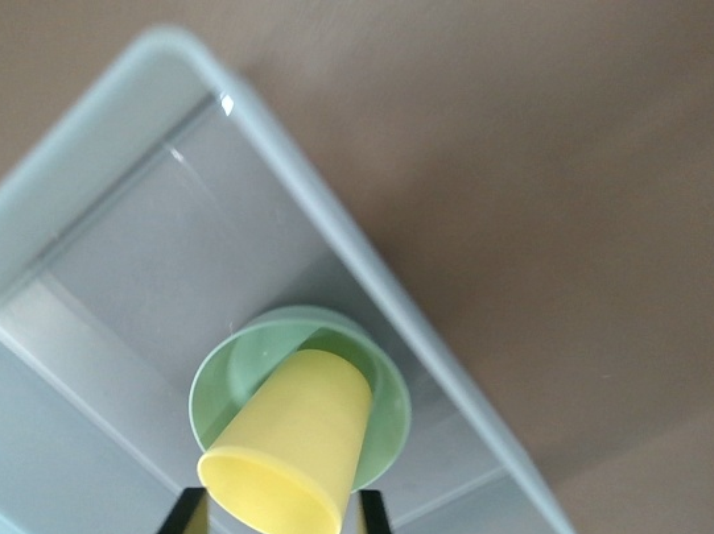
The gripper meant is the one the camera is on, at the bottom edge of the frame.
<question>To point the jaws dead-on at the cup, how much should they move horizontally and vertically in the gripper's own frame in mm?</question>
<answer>0 millimetres to the right / 7 millimetres up.</answer>
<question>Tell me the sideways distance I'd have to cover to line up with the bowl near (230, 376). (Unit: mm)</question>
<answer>41 millimetres to the left.</answer>
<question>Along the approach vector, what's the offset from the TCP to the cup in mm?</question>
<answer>53 millimetres.</answer>
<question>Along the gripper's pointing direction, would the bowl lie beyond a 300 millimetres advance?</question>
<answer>No.</answer>
